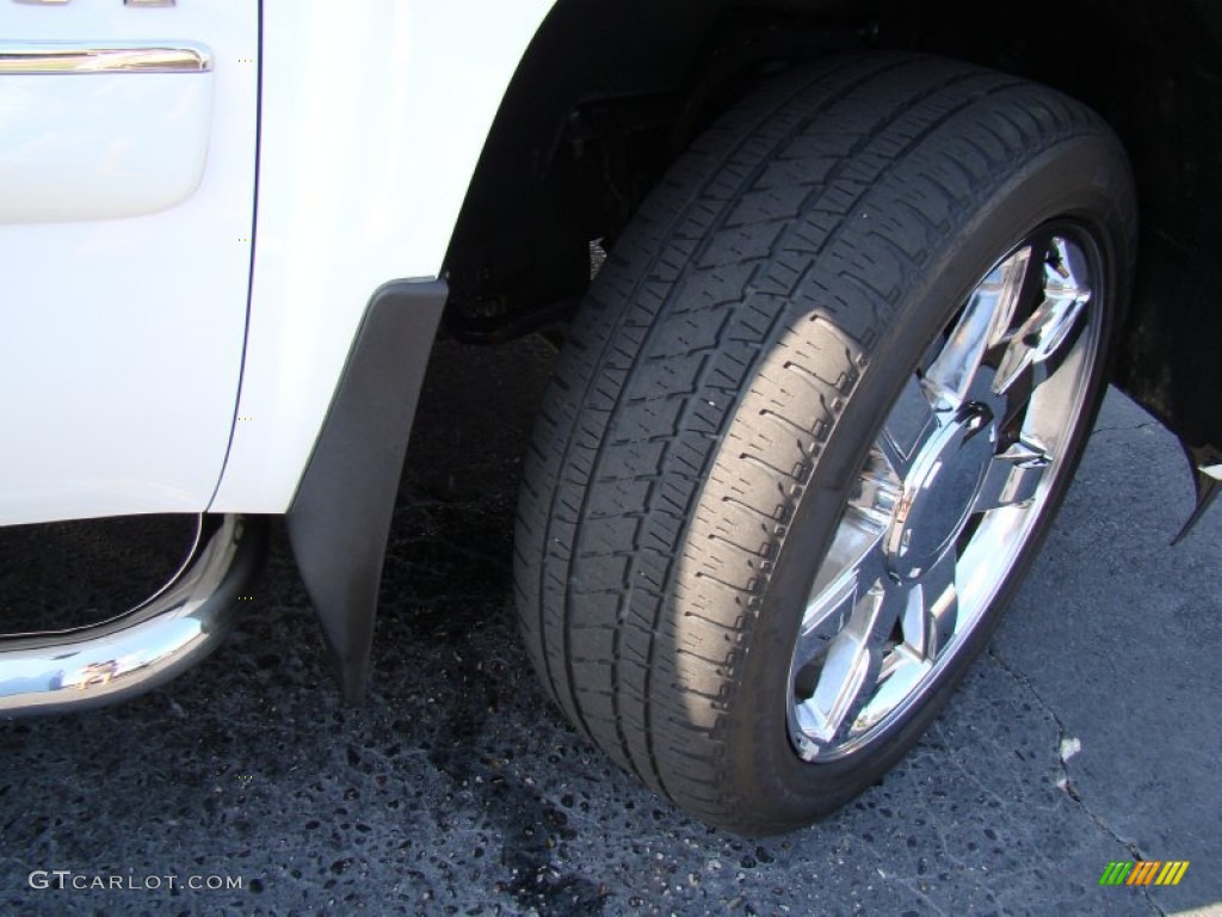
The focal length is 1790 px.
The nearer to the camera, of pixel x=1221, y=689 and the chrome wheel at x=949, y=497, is the chrome wheel at x=949, y=497.
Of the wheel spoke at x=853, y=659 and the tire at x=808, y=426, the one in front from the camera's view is the tire.
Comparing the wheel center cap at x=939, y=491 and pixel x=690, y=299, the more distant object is the wheel center cap at x=939, y=491.
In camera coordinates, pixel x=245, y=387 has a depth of 1.37 m.
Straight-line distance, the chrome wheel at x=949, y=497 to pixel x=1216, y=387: 0.31 m.
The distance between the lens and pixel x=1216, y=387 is 1.84 m.
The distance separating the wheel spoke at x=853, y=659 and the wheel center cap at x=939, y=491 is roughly 0.20 m.
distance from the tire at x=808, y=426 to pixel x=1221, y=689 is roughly 0.84 m
